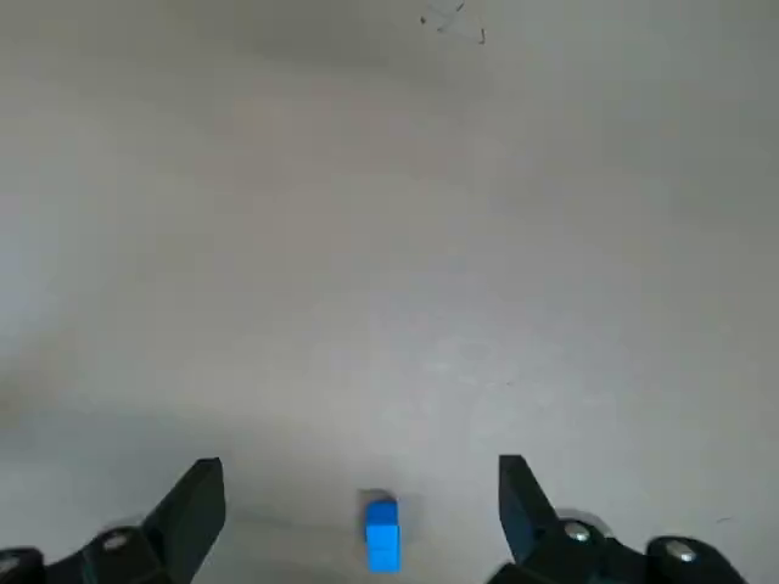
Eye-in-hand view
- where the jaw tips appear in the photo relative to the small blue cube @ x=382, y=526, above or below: above
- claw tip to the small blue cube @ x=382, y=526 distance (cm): 16
